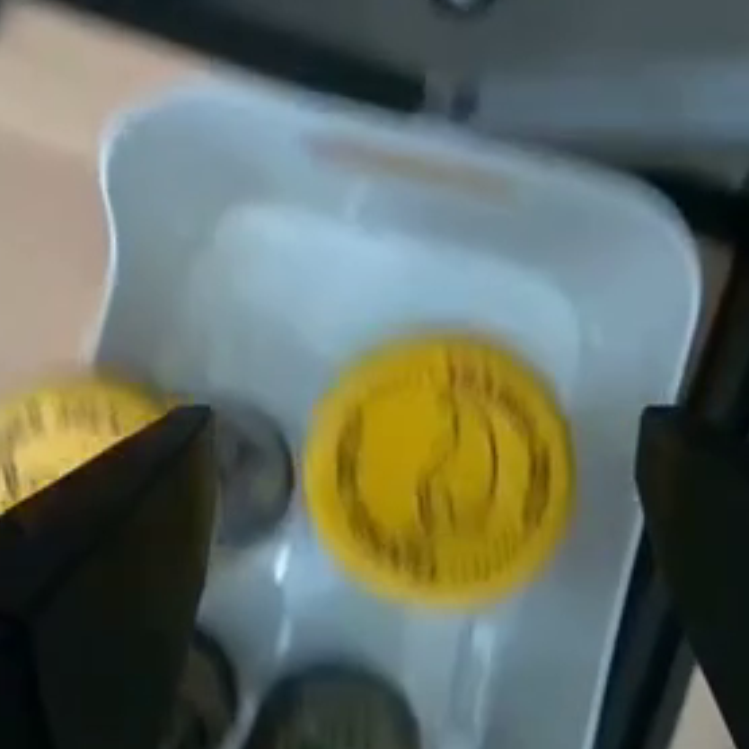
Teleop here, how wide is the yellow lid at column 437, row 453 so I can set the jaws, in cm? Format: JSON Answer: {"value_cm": 4.7}
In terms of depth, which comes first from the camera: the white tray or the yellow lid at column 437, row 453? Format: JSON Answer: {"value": "yellow lid"}
